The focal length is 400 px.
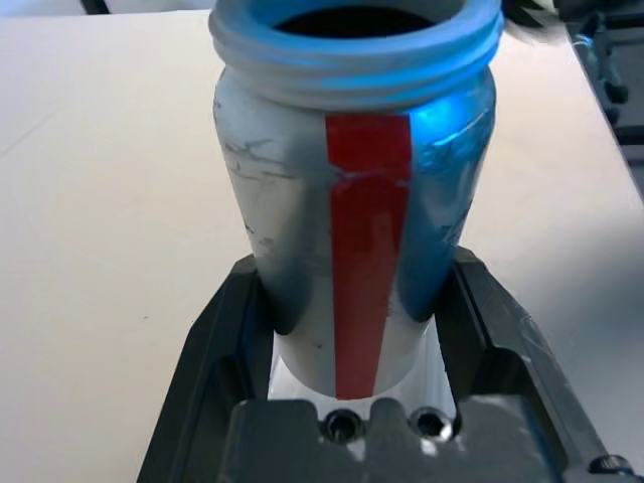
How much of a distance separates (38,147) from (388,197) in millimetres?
440

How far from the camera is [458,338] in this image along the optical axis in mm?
94

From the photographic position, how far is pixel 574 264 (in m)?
0.247

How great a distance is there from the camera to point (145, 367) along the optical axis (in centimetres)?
22.1

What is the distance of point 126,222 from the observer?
30.5 cm

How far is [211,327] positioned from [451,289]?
5.9 cm

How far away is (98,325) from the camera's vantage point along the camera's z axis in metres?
0.242

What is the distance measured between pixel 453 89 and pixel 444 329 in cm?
6.4

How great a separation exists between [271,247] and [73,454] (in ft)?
0.602

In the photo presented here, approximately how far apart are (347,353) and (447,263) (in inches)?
1.41

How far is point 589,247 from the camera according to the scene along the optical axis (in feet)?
0.836

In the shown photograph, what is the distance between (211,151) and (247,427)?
0.337 m

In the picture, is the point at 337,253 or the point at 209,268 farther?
the point at 209,268

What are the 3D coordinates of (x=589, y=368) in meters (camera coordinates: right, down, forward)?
(0.137, 0.064, 0.201)

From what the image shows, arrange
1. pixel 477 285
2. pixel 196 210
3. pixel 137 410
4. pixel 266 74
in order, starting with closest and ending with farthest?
1. pixel 266 74
2. pixel 477 285
3. pixel 137 410
4. pixel 196 210

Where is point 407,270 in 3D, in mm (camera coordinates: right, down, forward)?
(18, 6, 85)

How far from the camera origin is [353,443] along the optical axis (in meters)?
0.057

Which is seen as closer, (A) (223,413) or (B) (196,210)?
(A) (223,413)

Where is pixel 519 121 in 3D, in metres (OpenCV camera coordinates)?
(0.179, -0.110, 0.356)

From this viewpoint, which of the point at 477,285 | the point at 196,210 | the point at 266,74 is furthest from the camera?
the point at 196,210

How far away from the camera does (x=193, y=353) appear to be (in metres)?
0.081

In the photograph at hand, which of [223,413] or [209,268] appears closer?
[223,413]

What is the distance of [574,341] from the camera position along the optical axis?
0.212 metres
